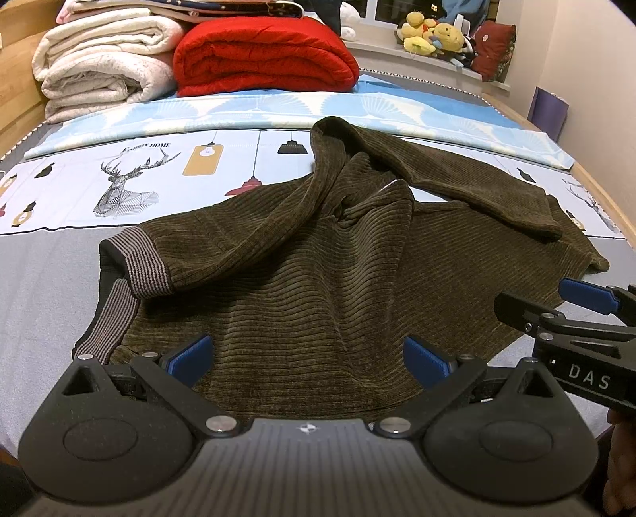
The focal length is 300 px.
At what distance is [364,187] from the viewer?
41.8cm

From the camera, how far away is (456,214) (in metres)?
0.420

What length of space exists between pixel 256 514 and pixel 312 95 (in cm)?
86.7

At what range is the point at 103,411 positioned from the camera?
53 mm

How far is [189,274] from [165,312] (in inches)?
1.76

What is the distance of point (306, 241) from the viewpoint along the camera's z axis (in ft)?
1.061

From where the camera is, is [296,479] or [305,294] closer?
[296,479]

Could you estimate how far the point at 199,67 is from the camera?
2.199ft

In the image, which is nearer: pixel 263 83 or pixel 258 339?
pixel 258 339

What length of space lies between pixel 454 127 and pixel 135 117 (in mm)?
890

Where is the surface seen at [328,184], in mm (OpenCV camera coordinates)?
(20, -104, 381)

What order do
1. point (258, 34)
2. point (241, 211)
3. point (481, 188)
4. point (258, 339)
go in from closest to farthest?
point (258, 339)
point (241, 211)
point (481, 188)
point (258, 34)

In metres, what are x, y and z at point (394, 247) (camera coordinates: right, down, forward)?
(0.092, -0.018, 0.323)

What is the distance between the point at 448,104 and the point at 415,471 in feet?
3.673

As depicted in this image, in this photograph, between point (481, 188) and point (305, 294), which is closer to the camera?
point (305, 294)

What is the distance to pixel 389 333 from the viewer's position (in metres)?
0.275

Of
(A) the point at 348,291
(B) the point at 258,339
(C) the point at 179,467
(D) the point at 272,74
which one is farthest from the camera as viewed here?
(D) the point at 272,74

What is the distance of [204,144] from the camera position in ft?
1.711

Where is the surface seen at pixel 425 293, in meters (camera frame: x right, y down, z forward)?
(0.121, 0.033, 0.303)

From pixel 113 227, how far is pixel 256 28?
0.642 metres

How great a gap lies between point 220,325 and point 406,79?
126.0 cm

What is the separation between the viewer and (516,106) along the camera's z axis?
1.056 meters

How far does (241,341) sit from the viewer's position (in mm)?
253
